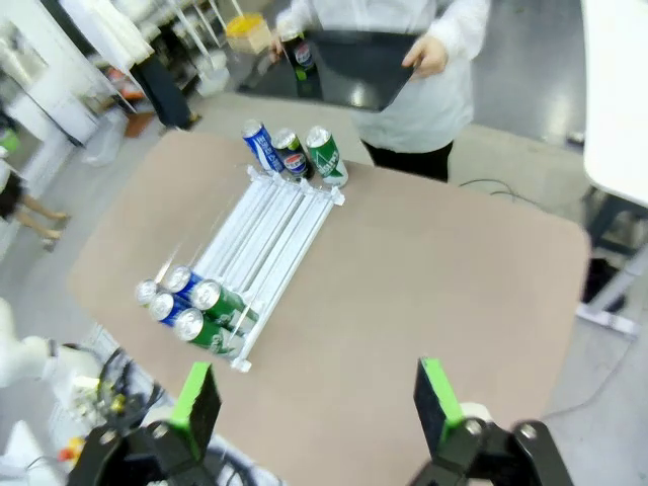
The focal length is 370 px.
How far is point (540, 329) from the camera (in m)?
0.49
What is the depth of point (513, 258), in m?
0.56
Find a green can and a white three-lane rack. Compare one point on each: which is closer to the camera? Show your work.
Green can: pixel (322, 149), depth ≈ 64.0 cm
White three-lane rack: pixel (253, 257), depth ≈ 71.5 cm
Compare the depths: 64.0 < 71.5
Closer: green can
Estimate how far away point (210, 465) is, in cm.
68.2
